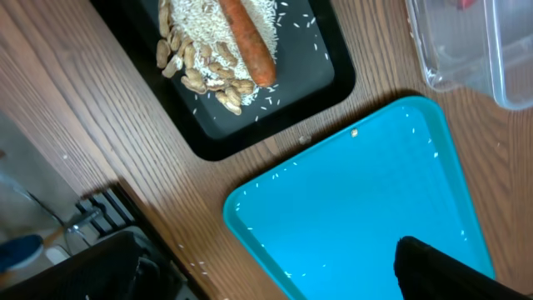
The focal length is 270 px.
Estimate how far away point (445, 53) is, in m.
0.281
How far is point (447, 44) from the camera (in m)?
0.269
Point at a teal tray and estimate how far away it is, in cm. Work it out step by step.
Position in the image: (371, 188)
Endpoints: (249, 252), (464, 183)
Size in pixels = √((464 - 249)² + (252 - 183)²) = 226 px
True size ≈ 31.1 cm
Depth = focal length × true size / size in pixels = 270 × 31.1 / 226 = 37.2 cm
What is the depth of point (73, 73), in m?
0.284
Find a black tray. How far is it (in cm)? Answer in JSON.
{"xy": [315, 77], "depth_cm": 30.1}
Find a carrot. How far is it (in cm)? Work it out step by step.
Position in the image: (256, 55)
Endpoints: (237, 46), (260, 35)
Size in pixels = √((260 - 237)² + (46 - 35)²) = 25 px
True size ≈ 2.4 cm
Depth = focal length × true size / size in pixels = 270 × 2.4 / 25 = 25.9 cm
